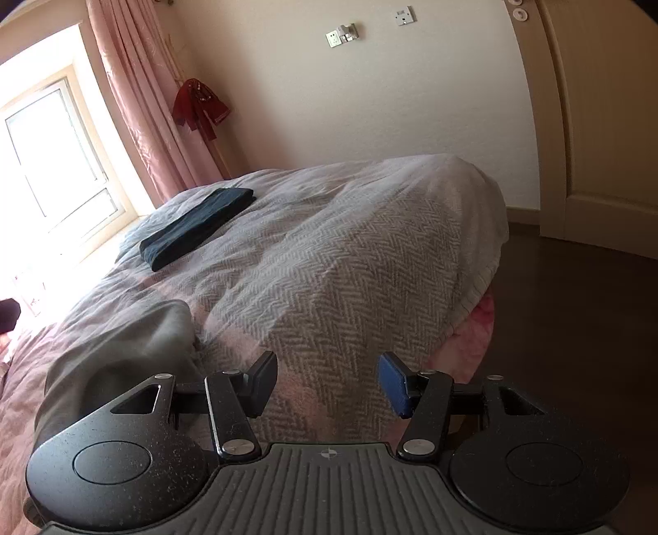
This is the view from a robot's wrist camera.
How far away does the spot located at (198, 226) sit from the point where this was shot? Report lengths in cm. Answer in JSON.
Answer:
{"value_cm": 68.0}
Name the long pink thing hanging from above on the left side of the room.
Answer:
It is a curtain.
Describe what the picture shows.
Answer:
A gripper faces a bed with a rumpled grey and pink cover and a dark folded cloth on it, in a sunlit bedroom with a window, a pink curtain and a door.
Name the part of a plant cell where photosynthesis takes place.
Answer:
The chloroplast
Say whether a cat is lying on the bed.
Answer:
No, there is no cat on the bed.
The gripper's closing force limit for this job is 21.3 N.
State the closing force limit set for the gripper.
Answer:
The closing force limit is 21.3 N.
